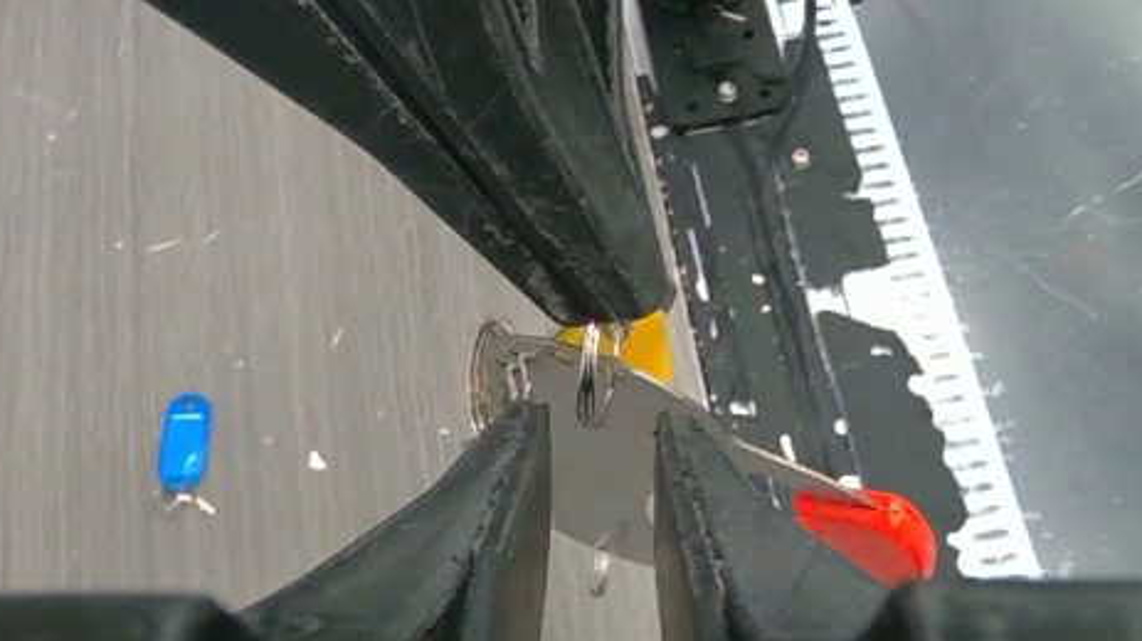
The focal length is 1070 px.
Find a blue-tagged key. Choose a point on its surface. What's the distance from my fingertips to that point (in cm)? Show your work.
Where the fingertips would meet: pixel (596, 428), depth ~ 14.9 cm
Blue-tagged key: pixel (188, 417), depth ~ 52.4 cm
Ahead = object depth - fingertip depth = 52.4 - 14.9 = 37.5 cm
Right of the fingertips ~ -20.7 cm
Down from the fingertips ~ 4.0 cm
Distance = sqrt(ahead**2 + right**2 + down**2) = sqrt(37.5**2 + (-20.7)**2 + 4.0**2) = 43.0 cm
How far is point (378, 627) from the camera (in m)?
0.075
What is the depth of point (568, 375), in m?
0.157
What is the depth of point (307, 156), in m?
0.588
